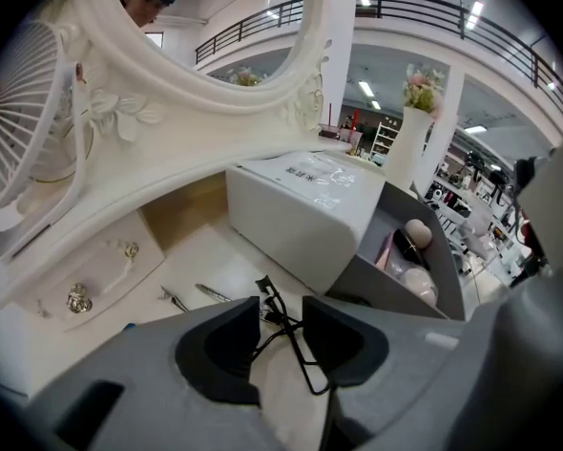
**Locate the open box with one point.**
<385, 287>

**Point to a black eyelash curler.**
<290, 331>

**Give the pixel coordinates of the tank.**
no tank in this image

